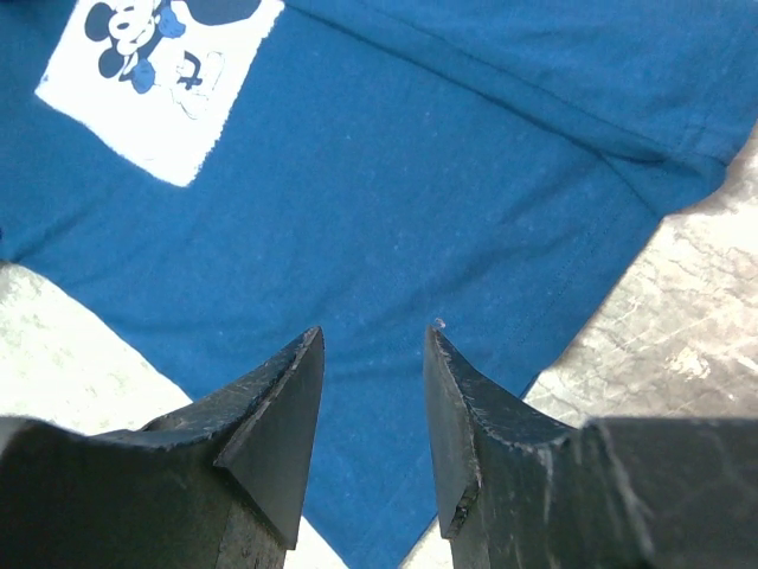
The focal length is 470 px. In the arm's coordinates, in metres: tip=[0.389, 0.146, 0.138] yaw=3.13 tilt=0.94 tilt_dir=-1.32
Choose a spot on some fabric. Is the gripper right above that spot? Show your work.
Fabric: pixel (462, 166)
Where the gripper would land: (453, 320)
Error right in the image ≈ 0.006 m
Error up in the image ≈ 0.087 m
Image right, in the arm's axes = (cos(yaw), sin(yaw)) = (cos(3.13), sin(3.13)) = (-1.000, 0.012)
Image up, in the arm's axes = (-sin(yaw), cos(yaw)) = (-0.012, -1.000)
Move = error right · image right + error up · image up = 0.006 · (-1.000, 0.012) + 0.087 · (-0.012, -1.000) = (-0.007, -0.087) m
New position = tip + move = (0.389, 0.146) + (-0.007, -0.087) = (0.382, 0.059) m
Length of the move = √((-0.007)² + (-0.087)²) = 0.087 m
Lined up (within 0.02 m)? 0.087 ≥ 0.02, so no
